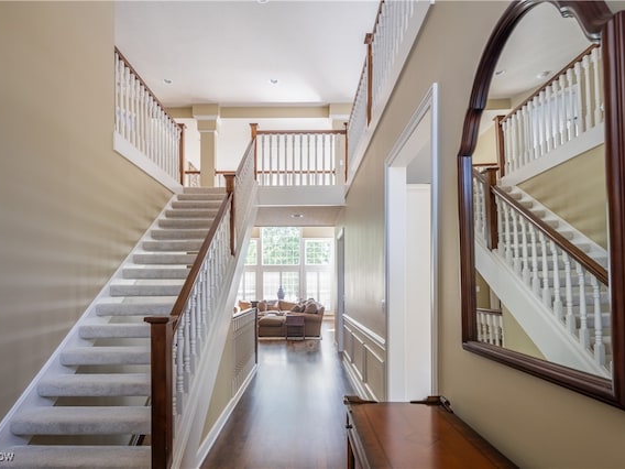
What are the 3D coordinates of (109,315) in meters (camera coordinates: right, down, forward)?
(-1.90, 0.76, 3.80)

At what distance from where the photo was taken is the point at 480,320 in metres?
1.50

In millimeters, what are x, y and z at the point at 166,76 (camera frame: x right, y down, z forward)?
(-2523, -2730, 7047)

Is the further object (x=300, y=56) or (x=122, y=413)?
(x=300, y=56)

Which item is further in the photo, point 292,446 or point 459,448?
point 292,446

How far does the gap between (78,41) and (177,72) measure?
10.9 ft

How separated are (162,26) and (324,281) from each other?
976 centimetres

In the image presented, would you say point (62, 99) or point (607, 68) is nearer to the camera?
point (607, 68)

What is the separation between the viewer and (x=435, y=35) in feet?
6.68

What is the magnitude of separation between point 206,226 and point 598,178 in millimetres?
4990

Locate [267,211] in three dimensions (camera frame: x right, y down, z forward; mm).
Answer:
(-791, -398, 7244)

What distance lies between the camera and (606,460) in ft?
2.92

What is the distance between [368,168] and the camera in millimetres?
4419

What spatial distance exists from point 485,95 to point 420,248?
8.84 feet

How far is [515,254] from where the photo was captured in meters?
1.27

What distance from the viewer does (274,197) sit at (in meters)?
6.65

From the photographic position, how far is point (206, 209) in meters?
5.78

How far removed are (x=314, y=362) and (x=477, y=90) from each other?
5890 millimetres

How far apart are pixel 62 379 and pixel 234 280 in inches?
69.6

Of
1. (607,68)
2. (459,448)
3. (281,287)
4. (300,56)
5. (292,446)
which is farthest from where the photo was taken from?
(281,287)

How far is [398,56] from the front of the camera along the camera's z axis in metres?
2.77

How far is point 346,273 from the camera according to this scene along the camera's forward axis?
6.47 metres

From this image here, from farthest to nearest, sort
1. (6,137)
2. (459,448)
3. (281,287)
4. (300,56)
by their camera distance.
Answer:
(281,287) → (300,56) → (6,137) → (459,448)
